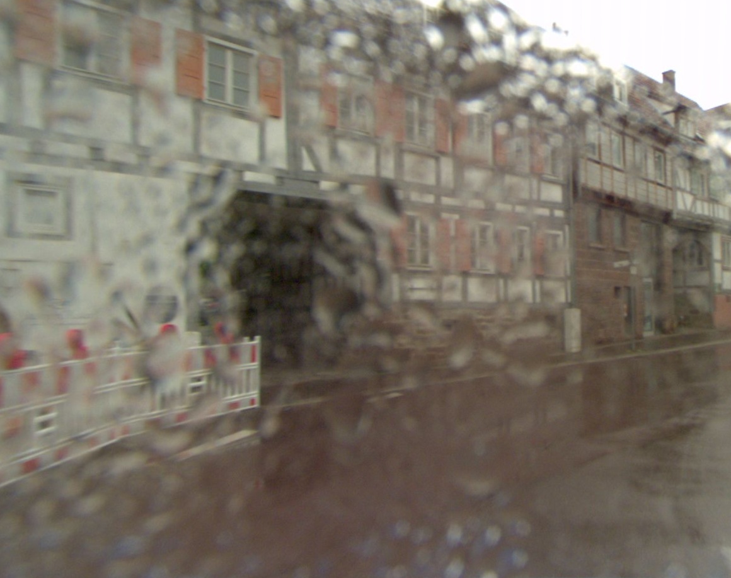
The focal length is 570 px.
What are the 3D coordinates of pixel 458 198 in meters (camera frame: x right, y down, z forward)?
(2.35, -2.16, 13.53)

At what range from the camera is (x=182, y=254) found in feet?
34.0

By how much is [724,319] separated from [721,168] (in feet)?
21.0

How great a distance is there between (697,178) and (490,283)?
42.3 ft

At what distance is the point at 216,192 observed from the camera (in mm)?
10663

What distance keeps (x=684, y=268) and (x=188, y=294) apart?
20987mm

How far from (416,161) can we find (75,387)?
28.4 feet

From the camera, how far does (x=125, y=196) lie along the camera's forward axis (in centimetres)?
998

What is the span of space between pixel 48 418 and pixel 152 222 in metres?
4.94

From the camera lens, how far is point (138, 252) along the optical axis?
10.0m

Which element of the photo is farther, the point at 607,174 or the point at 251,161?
the point at 607,174

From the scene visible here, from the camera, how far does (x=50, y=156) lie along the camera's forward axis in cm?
952

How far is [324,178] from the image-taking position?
38.6 feet

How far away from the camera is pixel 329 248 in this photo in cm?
1415

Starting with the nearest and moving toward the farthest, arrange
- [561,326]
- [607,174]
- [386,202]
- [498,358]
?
[386,202] → [498,358] → [561,326] → [607,174]

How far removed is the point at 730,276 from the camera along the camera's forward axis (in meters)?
22.5

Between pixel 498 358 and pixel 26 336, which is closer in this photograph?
pixel 26 336

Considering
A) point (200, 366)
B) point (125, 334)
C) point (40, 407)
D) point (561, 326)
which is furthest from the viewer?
point (561, 326)

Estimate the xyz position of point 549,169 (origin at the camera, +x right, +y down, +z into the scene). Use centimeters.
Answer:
(524, -335, 1531)

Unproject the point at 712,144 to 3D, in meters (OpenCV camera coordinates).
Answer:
(14.29, -5.95, 21.22)

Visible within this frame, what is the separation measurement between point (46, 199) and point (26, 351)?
87.1 inches

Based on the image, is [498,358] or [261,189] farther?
[498,358]

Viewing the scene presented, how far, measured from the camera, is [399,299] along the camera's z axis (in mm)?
12525
